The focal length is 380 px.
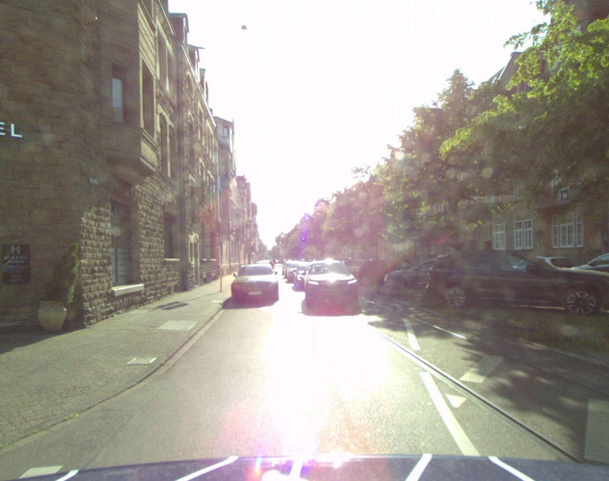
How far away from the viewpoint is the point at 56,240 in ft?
26.3

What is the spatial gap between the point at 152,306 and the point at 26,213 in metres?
5.86

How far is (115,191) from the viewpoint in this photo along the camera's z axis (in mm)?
10432

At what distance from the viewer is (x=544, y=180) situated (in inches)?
256

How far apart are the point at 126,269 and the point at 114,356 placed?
5846 mm

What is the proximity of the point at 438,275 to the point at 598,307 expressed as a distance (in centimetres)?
372

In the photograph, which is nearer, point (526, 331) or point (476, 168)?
point (526, 331)

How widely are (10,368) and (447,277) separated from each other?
1005cm

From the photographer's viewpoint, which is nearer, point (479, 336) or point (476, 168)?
point (479, 336)

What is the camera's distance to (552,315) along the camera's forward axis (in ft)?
32.3

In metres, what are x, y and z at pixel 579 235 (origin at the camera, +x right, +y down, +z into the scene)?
(15.65, -0.21, 21.70)

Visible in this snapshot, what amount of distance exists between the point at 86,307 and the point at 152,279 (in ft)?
16.2

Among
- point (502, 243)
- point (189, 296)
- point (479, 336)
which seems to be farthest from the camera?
point (502, 243)

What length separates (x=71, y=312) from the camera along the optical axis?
316 inches

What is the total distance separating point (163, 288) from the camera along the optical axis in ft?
47.1

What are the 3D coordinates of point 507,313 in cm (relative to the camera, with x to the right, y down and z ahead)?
(562, 204, 1037)

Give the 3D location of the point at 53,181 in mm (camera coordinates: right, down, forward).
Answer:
(-5345, -1239, 8063)

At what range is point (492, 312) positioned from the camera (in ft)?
34.0

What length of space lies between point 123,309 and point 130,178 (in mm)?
3651

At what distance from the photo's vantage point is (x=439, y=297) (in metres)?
10.8

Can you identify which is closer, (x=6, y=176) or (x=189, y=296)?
(x=6, y=176)

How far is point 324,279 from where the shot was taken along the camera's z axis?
12.6 metres

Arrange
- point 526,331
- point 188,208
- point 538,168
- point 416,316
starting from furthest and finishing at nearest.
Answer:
1. point 188,208
2. point 416,316
3. point 526,331
4. point 538,168
